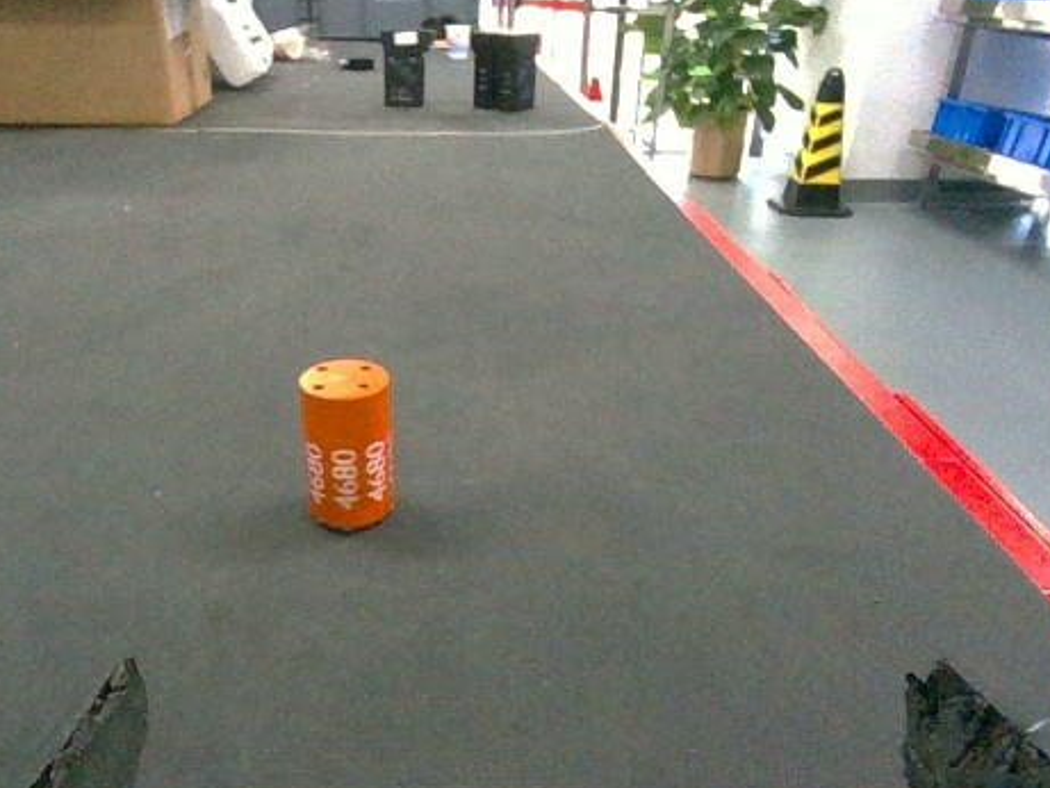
Edge to edge, the orange cap spans 0.041 m.
Lengthwise, the orange cap comes in at around 0.085 m.
The orange cap sits 0.434 m from the camera.
